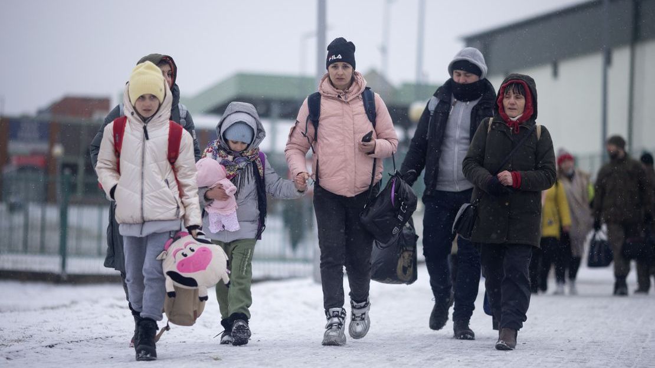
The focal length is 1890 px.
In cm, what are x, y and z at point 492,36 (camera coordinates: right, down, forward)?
(671, -599, 7694)

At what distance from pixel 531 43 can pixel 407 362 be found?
63.8 metres

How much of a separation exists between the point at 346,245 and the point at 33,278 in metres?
18.1

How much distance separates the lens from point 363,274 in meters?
13.7

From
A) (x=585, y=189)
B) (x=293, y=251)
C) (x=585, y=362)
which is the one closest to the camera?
(x=585, y=362)

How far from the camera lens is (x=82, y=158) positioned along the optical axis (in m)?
43.3

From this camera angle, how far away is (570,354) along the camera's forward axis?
40.5 ft

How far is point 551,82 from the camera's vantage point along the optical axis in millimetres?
72000

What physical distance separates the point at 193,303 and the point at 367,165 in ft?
7.83

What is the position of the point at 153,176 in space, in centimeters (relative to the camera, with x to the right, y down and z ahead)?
(-102, -5, 1114)

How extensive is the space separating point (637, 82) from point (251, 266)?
165ft

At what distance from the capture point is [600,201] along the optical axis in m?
24.7

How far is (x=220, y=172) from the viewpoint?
42.5ft

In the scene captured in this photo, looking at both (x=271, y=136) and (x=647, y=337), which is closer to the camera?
(x=647, y=337)

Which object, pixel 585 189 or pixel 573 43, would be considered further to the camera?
pixel 573 43

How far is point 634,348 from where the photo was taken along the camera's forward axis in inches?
521

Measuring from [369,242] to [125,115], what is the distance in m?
2.84

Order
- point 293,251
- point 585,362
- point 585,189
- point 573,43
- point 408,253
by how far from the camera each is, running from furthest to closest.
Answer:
point 573,43
point 293,251
point 585,189
point 408,253
point 585,362

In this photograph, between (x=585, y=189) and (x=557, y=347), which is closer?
(x=557, y=347)

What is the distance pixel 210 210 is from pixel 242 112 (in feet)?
2.52

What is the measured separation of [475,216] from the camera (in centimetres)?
1315

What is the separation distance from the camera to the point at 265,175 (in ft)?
44.4

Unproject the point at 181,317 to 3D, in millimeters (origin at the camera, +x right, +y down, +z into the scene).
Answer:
(-885, 809, 11445)
